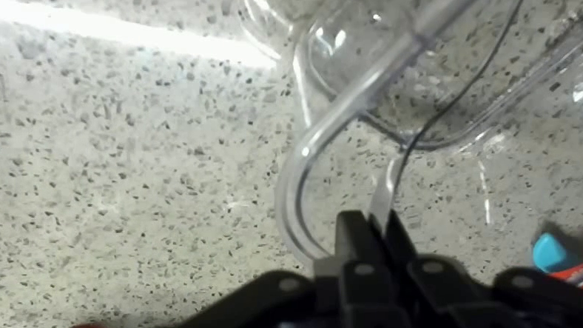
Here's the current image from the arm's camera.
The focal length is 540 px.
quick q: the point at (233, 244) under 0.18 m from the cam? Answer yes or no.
no
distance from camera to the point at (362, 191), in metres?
0.271 m
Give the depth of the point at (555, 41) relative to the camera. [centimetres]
23.4 cm
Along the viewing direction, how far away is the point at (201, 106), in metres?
0.224 m
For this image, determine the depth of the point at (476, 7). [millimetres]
217 mm
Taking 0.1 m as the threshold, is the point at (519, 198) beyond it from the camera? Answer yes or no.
yes
